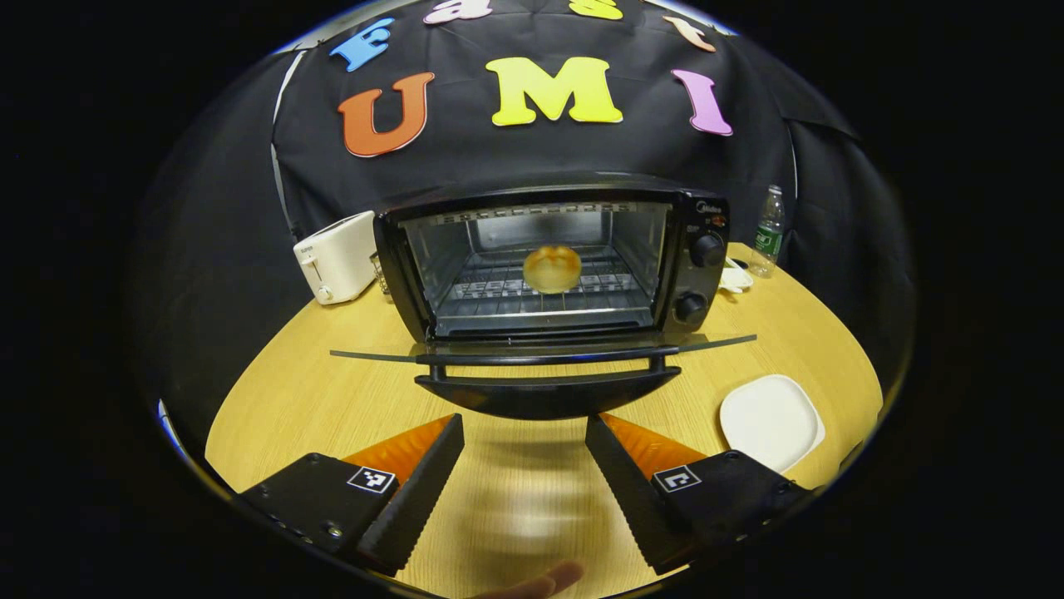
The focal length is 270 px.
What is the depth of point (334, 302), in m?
0.410
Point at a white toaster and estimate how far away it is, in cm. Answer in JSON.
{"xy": [334, 252], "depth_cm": 36.2}
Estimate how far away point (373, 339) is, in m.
0.317
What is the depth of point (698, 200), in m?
0.164
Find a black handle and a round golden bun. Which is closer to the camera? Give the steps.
Black handle: pixel (549, 398), depth ≈ 11.1 cm
Round golden bun: pixel (552, 263), depth ≈ 28.2 cm
Comparison: 11.1 < 28.2
Answer: black handle
